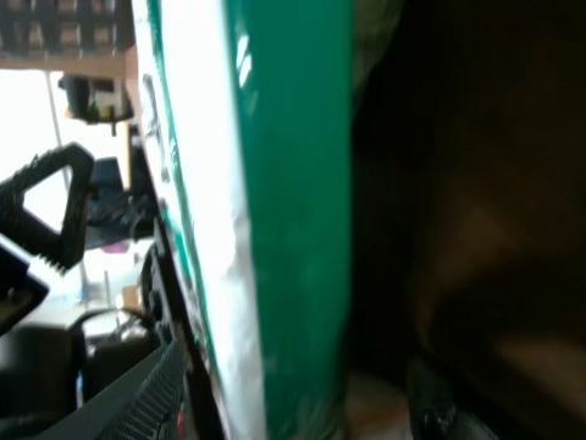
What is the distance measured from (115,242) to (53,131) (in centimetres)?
76.9

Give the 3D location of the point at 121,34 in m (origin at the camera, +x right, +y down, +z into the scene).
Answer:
(-0.121, -0.130, 0.277)

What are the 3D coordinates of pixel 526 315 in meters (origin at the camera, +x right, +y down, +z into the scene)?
(0.047, 0.019, 0.079)

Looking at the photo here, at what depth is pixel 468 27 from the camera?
82 mm

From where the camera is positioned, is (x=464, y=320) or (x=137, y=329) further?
(x=137, y=329)

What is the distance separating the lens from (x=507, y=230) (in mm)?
80

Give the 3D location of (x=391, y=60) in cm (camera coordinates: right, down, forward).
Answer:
(2.6, -4.2, 10.3)

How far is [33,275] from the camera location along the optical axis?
0.835 ft

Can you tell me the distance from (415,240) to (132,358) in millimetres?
270

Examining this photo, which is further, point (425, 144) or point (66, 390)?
point (66, 390)

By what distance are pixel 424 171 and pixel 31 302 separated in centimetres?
24.7

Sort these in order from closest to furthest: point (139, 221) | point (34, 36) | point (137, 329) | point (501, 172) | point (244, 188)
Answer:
point (244, 188), point (501, 172), point (34, 36), point (137, 329), point (139, 221)

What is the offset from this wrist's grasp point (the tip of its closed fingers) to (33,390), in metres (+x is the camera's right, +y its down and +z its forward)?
(-0.167, 0.075, 0.159)

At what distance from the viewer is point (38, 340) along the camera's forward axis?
0.912ft

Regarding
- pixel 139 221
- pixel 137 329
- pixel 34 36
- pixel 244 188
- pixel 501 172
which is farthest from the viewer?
pixel 139 221

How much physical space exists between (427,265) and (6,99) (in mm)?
2833

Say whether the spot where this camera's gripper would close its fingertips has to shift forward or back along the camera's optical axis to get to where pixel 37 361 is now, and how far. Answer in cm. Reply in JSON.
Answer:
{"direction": "forward", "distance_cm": 17.2}

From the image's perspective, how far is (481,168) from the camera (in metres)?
0.08

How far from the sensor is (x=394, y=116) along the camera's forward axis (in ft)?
0.34

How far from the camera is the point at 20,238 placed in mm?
237

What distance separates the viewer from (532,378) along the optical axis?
3.10 inches

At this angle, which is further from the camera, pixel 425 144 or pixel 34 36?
pixel 34 36

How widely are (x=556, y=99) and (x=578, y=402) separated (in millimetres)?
55

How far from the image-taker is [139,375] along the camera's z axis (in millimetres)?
75

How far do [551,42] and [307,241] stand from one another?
0.181ft

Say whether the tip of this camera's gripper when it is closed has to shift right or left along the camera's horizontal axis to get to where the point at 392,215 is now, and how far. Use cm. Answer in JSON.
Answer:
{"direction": "right", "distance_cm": 2.8}

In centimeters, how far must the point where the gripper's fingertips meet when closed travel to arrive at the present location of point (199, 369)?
22.8
